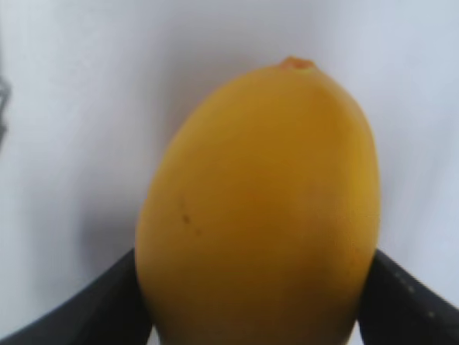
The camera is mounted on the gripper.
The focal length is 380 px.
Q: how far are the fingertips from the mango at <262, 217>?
4.7 cm.

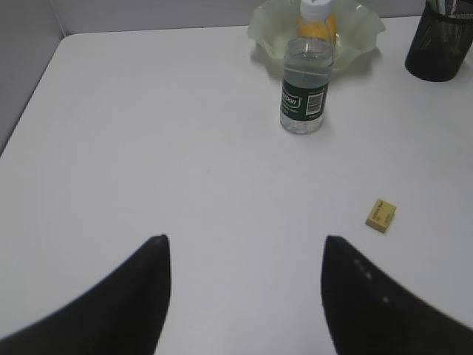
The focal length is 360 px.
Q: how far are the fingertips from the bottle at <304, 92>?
35.2 cm.

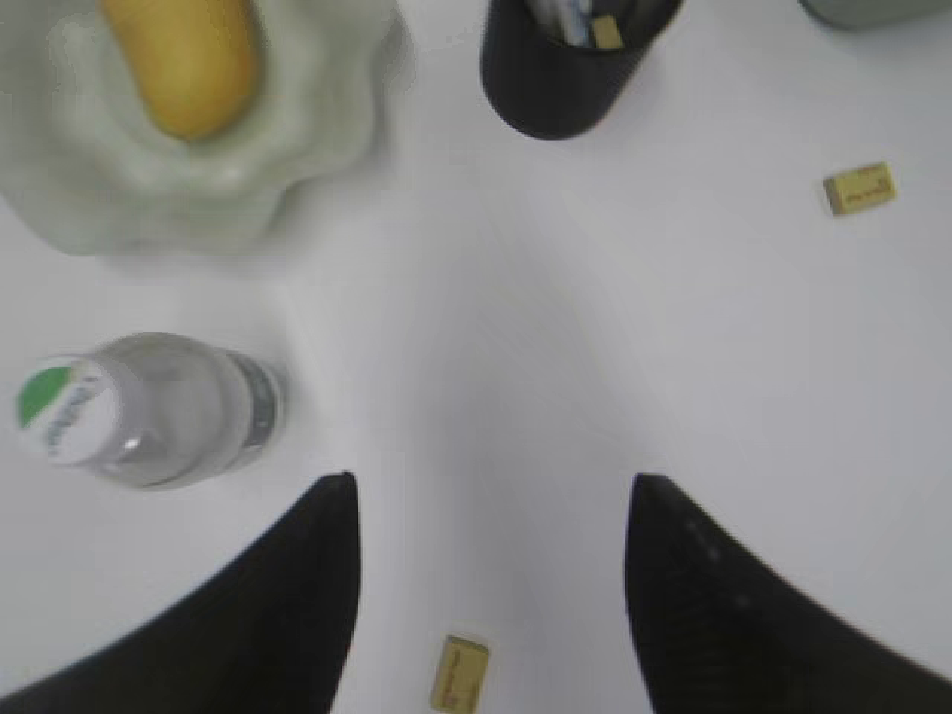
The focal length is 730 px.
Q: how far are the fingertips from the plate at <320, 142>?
27.3 cm.

